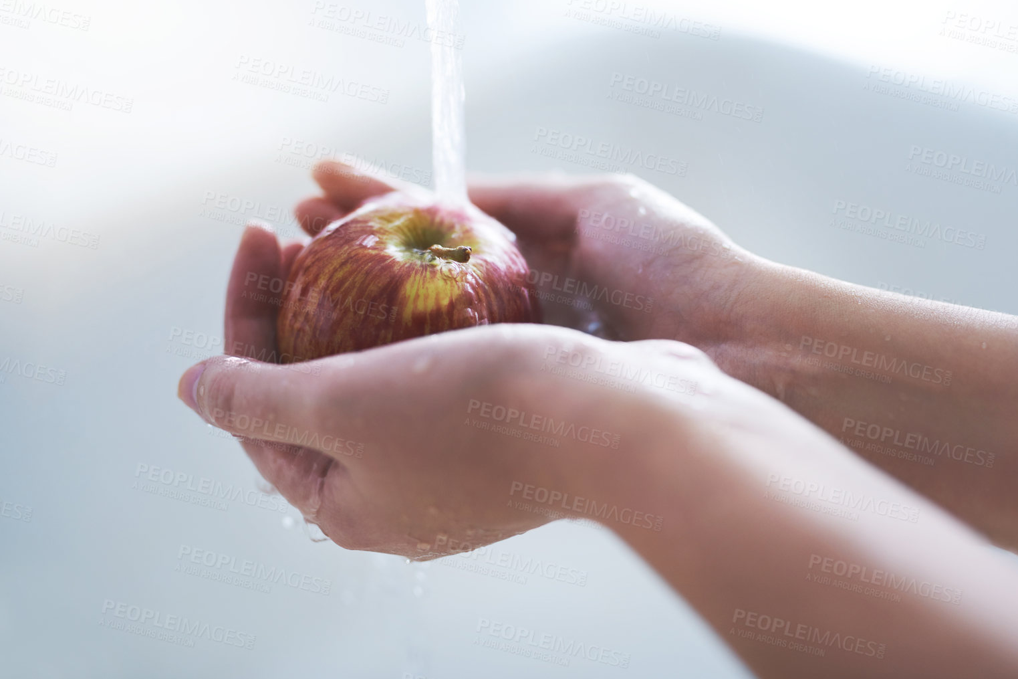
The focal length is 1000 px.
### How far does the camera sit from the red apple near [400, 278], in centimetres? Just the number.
28.2

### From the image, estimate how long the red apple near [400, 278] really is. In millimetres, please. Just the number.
70

